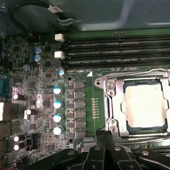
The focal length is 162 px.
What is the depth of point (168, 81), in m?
0.175
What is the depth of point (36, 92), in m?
0.179
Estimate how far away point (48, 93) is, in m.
0.178
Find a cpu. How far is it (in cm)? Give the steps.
Location: (145, 105)
Endpoints: (144, 84), (147, 127)
Span in the image = √((147 − 144)² + (127 − 84)²) = 43 px
True span ≈ 4.4 cm
Distance from the camera = focal length × true span ÷ span in the image = 162 × 4.4 ÷ 43 = 16.6 cm
